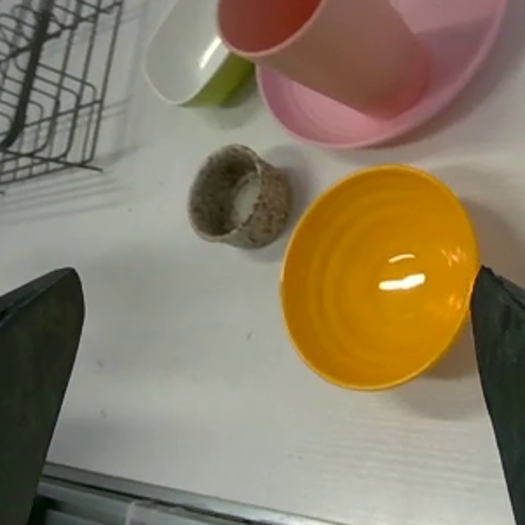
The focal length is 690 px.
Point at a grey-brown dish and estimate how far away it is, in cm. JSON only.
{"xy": [224, 196], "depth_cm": 52.4}
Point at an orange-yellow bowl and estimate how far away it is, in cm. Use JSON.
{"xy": [379, 271], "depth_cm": 42.1}
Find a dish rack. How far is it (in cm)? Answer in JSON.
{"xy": [34, 75], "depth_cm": 57.9}
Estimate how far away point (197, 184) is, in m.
0.509
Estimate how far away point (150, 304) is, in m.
0.559
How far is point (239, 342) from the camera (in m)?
0.490
